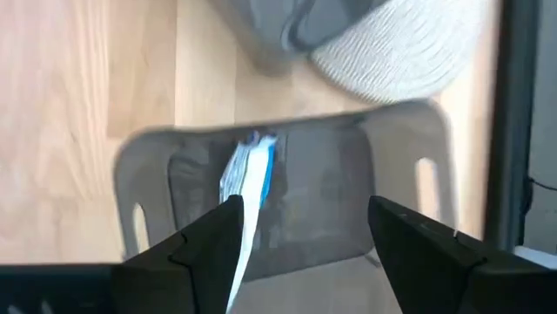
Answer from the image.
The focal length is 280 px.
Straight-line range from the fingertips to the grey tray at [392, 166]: 14.7cm.
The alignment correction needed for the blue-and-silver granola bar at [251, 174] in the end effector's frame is 3.1cm left and 2.6cm down.
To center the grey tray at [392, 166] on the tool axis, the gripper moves 8.2cm right and 3.1cm down.
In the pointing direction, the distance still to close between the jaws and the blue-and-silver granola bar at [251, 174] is 9.0cm.
